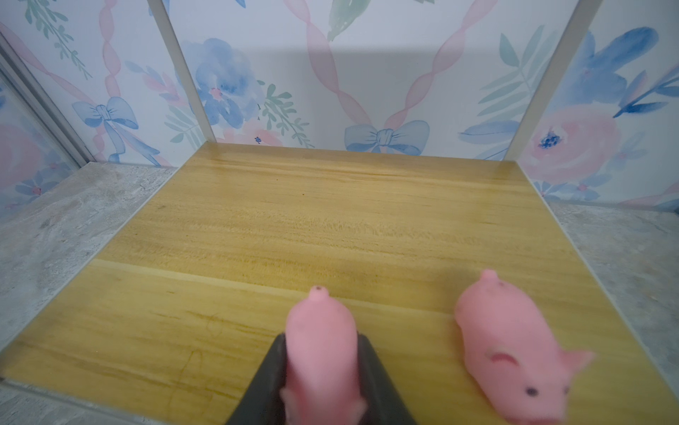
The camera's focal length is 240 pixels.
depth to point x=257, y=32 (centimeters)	35.4
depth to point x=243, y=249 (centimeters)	14.9
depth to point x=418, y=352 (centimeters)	10.6
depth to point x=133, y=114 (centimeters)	48.4
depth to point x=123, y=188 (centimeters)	47.4
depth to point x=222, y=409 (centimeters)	9.5
